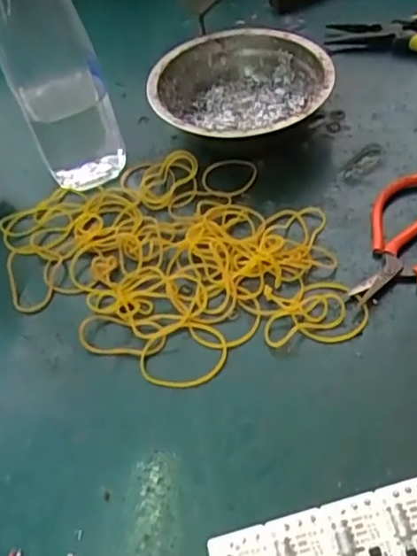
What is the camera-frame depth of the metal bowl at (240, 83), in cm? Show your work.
Edges: (147, 101), (335, 68)
Physical size parallel to the image plane ≈ 13.8 cm
Size in the image = √((335 − 147)² + (101 − 68)²) = 191 px
Focal length ≈ 590 px
Depth = focal length × physical size ÷ size in the image = 590 × 13.8 ÷ 191 = 42.6 cm
